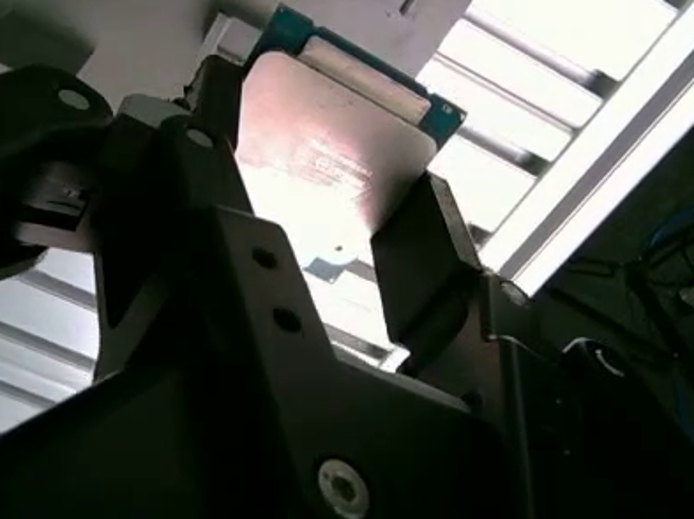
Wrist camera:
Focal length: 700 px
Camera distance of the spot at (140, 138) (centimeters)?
about 11.1 cm
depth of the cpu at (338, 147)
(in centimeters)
about 14.9 cm
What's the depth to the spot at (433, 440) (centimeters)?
about 8.7 cm
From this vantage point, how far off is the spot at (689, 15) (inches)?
about 10.1 in
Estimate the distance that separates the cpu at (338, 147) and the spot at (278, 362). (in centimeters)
about 8.2 cm
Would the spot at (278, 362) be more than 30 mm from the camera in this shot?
yes
